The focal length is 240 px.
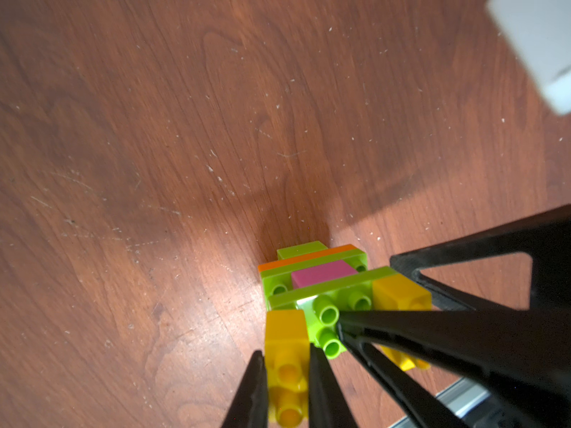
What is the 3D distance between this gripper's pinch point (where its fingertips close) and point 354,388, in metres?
0.160

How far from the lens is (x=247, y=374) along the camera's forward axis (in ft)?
0.227

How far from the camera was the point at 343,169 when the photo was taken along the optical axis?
0.172m

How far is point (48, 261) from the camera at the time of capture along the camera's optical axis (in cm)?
14.3

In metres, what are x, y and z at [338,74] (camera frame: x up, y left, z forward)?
(0.086, -0.036, 0.161)

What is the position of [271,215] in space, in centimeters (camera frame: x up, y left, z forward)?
(-0.1, 1.0, 16.7)

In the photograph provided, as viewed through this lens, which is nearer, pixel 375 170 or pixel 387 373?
pixel 387 373

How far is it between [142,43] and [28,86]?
61 mm

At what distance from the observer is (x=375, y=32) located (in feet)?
0.531

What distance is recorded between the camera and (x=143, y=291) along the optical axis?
0.516ft

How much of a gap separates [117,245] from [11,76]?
94 millimetres

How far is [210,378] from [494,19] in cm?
32.8

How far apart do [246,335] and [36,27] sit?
0.671ft

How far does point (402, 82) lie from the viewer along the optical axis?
17.2 cm

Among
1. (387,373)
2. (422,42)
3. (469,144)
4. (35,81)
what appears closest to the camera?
(387,373)

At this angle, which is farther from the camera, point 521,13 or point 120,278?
point 521,13

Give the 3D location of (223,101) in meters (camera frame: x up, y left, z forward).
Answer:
(0.064, 0.037, 0.149)

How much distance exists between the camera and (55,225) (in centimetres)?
14.1

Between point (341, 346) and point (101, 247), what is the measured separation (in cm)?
14.8

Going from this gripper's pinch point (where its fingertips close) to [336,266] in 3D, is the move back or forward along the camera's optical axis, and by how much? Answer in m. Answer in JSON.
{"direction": "forward", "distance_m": 0.038}

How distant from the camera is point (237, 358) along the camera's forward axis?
0.179 m

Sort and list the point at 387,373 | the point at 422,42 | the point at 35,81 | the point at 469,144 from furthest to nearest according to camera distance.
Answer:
the point at 469,144, the point at 422,42, the point at 35,81, the point at 387,373

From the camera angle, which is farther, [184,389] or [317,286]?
[184,389]

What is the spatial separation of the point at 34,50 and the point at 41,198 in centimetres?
7.1

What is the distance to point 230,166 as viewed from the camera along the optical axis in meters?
0.156

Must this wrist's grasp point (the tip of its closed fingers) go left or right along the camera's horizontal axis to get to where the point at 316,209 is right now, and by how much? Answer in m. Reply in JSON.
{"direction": "right", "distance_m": 0.021}

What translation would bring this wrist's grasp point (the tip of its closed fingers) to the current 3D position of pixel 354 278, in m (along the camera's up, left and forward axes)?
(0.023, -0.033, 0.024)
